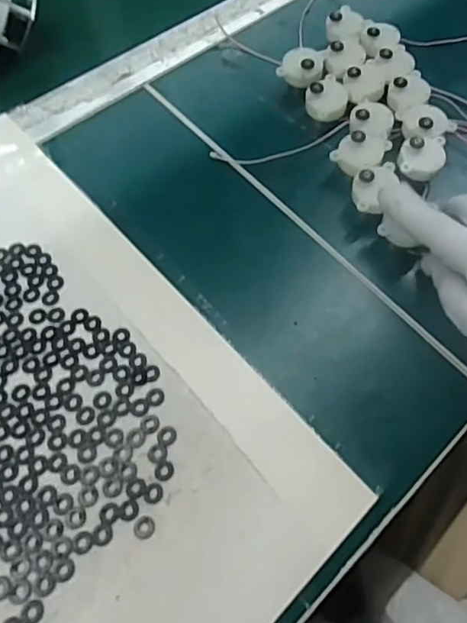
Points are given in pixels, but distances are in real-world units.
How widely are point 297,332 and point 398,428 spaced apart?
0.271 feet

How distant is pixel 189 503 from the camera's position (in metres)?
0.308

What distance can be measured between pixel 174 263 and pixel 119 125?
132 millimetres

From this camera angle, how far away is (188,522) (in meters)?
0.304

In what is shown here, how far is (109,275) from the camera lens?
36.8 centimetres

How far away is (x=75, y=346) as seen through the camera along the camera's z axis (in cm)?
34.8

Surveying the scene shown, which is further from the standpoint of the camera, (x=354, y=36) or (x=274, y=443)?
(x=354, y=36)

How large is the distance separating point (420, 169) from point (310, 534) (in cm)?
24.2

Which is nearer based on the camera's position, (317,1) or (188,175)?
(188,175)

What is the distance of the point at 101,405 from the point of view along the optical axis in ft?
1.091

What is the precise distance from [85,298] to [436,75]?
0.339 meters

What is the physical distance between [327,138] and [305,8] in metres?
0.158

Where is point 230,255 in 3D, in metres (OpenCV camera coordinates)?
(-0.001, -0.039, 0.373)

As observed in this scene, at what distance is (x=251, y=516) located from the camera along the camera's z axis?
0.306 metres

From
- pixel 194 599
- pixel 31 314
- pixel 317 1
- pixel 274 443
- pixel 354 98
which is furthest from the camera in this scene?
pixel 317 1

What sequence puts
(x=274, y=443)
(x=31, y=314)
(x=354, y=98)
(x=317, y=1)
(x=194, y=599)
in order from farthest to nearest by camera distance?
(x=317, y=1) > (x=354, y=98) > (x=31, y=314) > (x=274, y=443) > (x=194, y=599)

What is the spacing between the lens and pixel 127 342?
0.348m

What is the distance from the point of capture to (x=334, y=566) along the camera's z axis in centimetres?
29.6

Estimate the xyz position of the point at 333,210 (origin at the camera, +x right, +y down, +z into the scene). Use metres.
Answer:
(0.073, -0.074, 0.391)

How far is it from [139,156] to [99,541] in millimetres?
255

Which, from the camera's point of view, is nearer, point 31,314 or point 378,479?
point 378,479

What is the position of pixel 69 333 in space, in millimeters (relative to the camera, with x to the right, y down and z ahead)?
(-100, 12, 351)

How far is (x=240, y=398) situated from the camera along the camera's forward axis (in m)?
0.332
